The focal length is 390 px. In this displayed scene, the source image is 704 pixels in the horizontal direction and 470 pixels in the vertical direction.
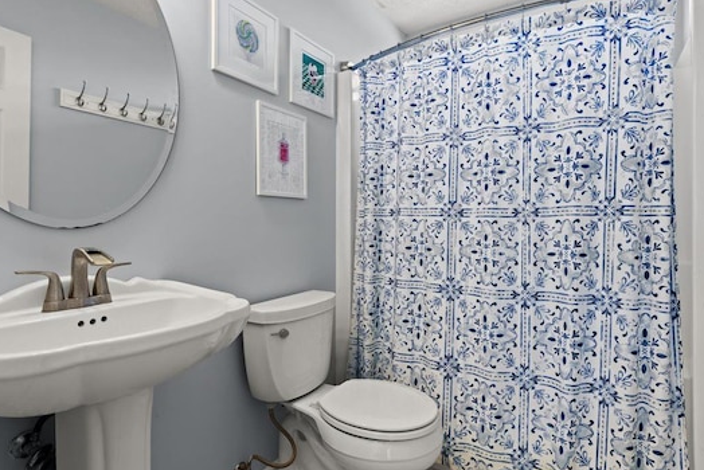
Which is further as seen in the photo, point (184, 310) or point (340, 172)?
point (340, 172)

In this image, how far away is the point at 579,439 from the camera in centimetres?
147

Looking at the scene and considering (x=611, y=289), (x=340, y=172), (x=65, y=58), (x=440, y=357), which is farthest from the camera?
(x=340, y=172)

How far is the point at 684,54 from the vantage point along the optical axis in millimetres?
1322

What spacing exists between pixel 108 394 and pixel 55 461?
42 centimetres

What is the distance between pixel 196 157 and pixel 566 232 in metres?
1.37

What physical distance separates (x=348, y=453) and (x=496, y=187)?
3.71 feet

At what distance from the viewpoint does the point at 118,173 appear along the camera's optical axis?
3.66ft

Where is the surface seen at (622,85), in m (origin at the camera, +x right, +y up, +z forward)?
(0.94, 0.52, 1.34)

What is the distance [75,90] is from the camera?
1.01 metres

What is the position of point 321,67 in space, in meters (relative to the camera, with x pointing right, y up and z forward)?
(-0.15, 0.83, 1.89)

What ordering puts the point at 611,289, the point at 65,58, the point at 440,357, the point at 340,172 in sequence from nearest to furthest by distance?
1. the point at 65,58
2. the point at 611,289
3. the point at 440,357
4. the point at 340,172

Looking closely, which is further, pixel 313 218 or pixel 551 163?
pixel 313 218

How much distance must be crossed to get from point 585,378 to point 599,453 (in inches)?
10.4

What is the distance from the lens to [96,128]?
1.06m

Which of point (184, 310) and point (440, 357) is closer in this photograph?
point (184, 310)

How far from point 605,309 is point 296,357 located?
45.1 inches

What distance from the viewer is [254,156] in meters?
1.54

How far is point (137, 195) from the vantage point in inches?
45.5

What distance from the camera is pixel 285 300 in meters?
1.60

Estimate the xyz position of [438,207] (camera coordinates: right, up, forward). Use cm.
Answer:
(38, 12, 170)

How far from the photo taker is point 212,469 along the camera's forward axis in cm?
142

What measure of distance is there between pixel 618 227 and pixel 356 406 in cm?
115
